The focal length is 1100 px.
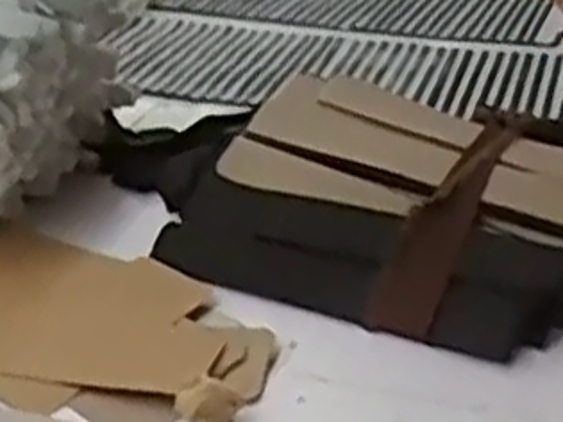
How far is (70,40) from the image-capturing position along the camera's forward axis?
824 millimetres

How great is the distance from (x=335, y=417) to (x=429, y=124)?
0.816 ft

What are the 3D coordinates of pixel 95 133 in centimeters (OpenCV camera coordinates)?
(-16.1, -6.7, 95.2)

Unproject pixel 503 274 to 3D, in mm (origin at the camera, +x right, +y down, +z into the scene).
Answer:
(140, 40, 707)

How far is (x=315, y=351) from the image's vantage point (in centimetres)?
69.0

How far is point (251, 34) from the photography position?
4.188ft

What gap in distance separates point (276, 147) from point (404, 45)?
1.579 ft

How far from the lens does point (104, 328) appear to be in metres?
0.694

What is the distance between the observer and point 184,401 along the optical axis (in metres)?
0.619

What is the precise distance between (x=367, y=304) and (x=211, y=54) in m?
0.548

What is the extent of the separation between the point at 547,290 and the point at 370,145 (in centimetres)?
16.2

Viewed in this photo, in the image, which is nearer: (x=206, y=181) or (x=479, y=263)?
(x=479, y=263)

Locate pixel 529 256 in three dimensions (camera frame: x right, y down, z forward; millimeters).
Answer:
(159, 29, 718)

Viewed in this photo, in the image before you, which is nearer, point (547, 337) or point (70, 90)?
point (547, 337)

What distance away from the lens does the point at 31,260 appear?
777 mm

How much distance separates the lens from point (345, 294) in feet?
2.397

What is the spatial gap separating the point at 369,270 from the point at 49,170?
0.290 m

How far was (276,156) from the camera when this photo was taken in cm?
79.4

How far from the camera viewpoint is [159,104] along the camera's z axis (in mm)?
1088

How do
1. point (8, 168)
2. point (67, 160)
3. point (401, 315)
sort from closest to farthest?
point (401, 315)
point (8, 168)
point (67, 160)

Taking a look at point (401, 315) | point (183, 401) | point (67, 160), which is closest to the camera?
point (183, 401)

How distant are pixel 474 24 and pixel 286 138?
0.608 m

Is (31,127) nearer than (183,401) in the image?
No
